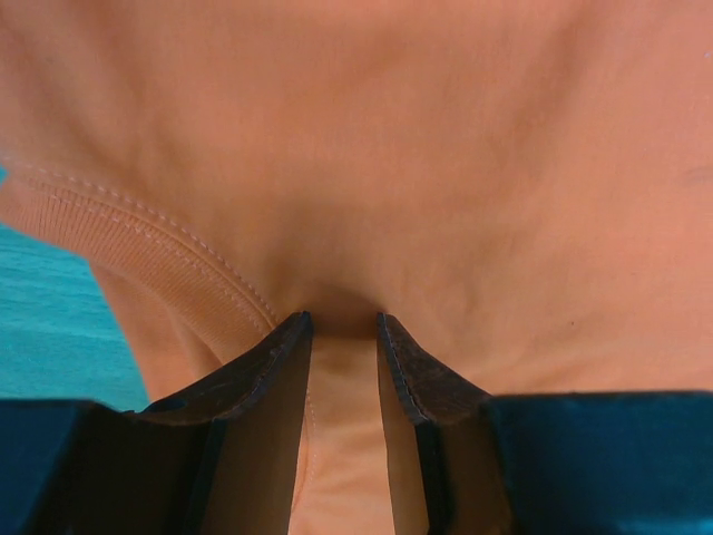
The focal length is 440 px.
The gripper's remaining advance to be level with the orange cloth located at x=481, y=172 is 2.1 cm.
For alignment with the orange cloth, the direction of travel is right.
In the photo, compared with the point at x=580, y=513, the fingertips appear higher.
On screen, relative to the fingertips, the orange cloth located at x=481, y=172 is higher.
